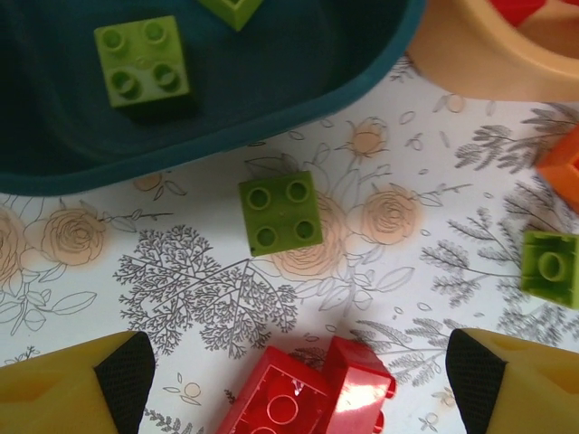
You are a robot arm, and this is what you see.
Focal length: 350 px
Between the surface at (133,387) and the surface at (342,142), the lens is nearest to the surface at (133,387).
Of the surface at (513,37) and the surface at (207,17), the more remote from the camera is the surface at (207,17).
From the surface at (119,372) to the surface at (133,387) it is 0.9 centimeters.
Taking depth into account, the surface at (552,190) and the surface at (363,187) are 9.9 centimeters apart.
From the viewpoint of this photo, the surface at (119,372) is 7.8 centimeters away.
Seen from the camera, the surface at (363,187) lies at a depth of 17.0 centimeters.
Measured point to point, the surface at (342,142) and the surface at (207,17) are 8.3 centimeters apart.
